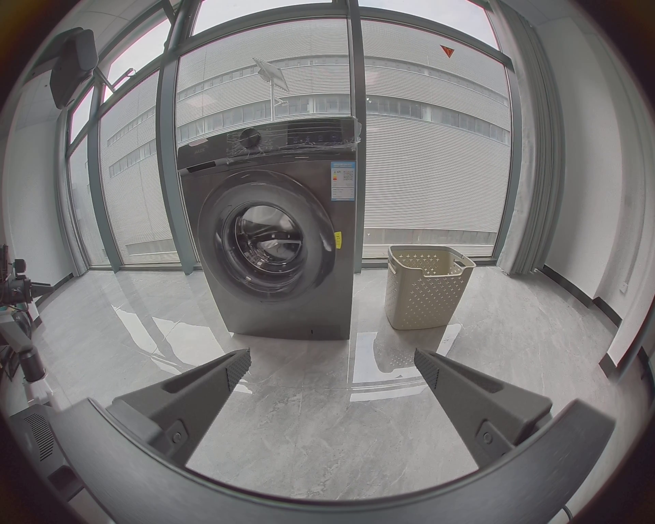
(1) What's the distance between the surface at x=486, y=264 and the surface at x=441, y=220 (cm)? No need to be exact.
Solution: 74 centimetres
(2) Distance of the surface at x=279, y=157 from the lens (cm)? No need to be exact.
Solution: 44 centimetres
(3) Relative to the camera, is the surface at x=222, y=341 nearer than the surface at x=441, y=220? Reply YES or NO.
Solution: YES
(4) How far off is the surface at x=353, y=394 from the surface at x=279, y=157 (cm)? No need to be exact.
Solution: 79 centimetres
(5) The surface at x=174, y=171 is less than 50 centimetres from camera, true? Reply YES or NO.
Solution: NO
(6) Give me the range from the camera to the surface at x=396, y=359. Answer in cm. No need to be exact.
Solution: 65 centimetres
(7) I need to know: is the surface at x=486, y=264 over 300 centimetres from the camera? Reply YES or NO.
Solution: NO
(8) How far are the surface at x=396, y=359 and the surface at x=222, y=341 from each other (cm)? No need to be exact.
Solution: 80 centimetres
